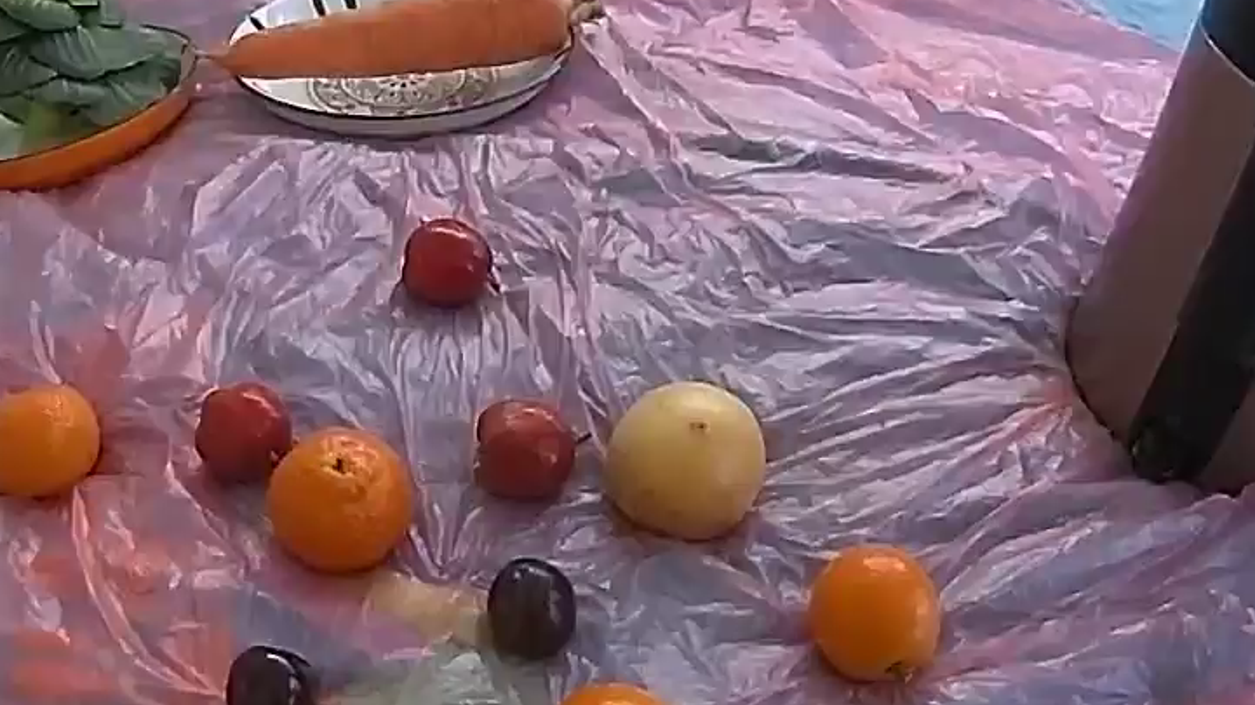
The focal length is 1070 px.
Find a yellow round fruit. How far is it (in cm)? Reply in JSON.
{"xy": [690, 441], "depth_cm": 33.3}
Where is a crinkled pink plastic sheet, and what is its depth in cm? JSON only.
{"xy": [836, 197], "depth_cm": 46.4}
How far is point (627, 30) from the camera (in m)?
0.60
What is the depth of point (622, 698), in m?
0.28
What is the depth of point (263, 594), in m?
0.32
